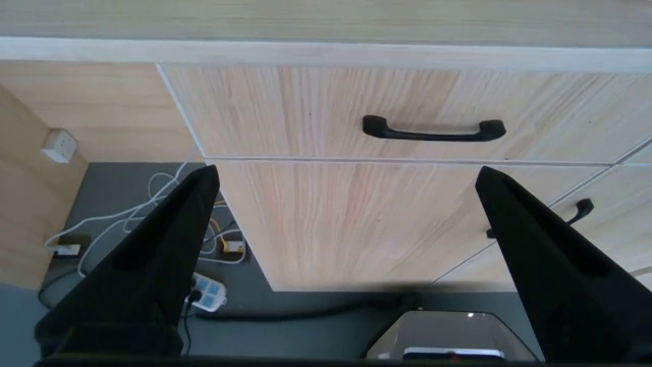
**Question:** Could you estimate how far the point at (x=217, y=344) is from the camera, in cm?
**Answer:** 89.4

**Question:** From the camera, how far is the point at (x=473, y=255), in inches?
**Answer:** 26.0

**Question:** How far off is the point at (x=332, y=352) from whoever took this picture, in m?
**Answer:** 0.904

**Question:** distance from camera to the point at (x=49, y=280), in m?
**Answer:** 0.937

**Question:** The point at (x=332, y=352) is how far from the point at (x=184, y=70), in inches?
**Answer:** 33.5

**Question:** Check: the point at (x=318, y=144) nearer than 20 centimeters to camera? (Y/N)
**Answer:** N

